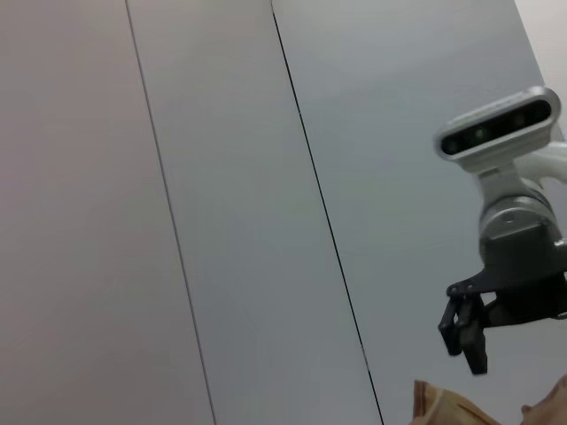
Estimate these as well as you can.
### What distance is the spot at pixel 442,244 from the camera at?
In camera coordinates, the spot at pixel 442,244 has a depth of 88.8 cm.

### Let me know whether the spot at pixel 219,306 is farther from the camera than 46 cm. (Y/N)
Y

### Estimate how far from the lens the spot at pixel 400,336 is.
From the viewpoint of this photo, the spot at pixel 400,336 is 90.9 cm away.

### The spot at pixel 234,89: more than 100 cm from the lens or not? (Y/N)
N

### How far does the camera sit from the spot at pixel 286,411?
The distance from the camera to the spot at pixel 286,411 is 69.5 cm.

